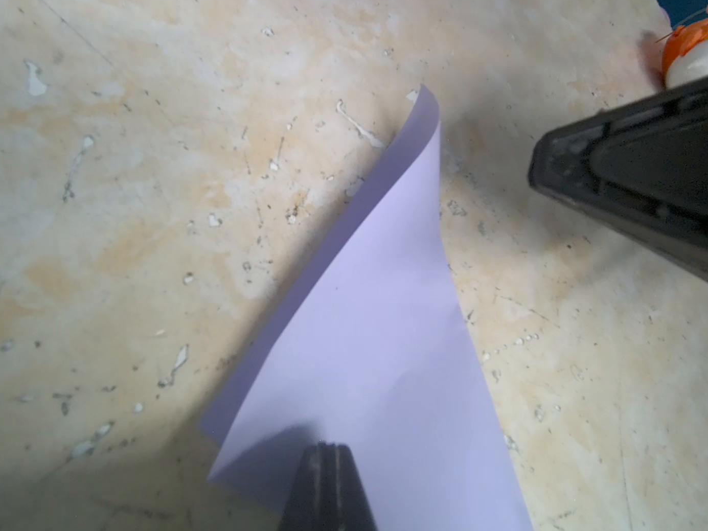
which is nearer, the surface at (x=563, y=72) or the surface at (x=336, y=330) surface at (x=336, y=330)
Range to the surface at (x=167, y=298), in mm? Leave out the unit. 91
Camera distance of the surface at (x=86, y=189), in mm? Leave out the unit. 88
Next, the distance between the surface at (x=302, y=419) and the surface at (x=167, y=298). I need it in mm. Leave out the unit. 48
